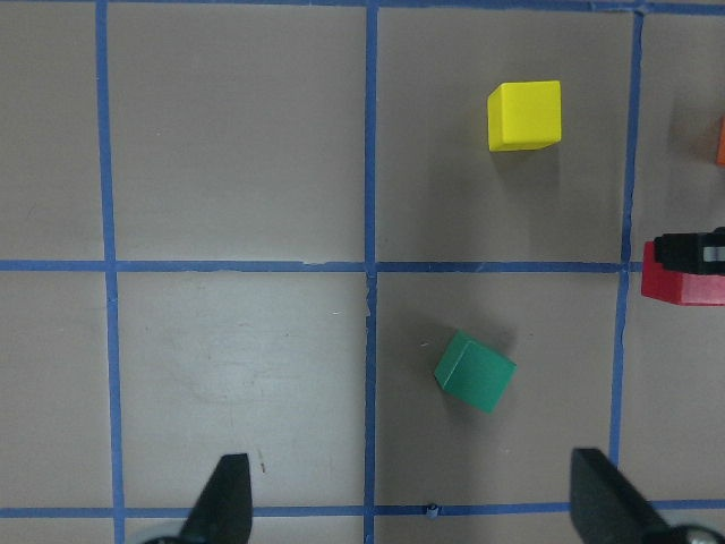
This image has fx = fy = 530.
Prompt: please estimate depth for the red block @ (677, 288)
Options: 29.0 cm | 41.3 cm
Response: 41.3 cm

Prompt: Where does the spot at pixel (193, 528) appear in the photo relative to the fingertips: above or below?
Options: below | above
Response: below

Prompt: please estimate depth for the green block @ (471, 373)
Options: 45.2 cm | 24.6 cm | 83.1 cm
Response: 45.2 cm

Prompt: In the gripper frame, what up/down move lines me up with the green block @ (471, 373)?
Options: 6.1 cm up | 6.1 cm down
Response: 6.1 cm down

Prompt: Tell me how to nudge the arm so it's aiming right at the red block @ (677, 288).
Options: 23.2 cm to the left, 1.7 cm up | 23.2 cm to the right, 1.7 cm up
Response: 23.2 cm to the right, 1.7 cm up

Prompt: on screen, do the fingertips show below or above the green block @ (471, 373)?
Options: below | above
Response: below

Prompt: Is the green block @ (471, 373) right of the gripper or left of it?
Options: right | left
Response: right

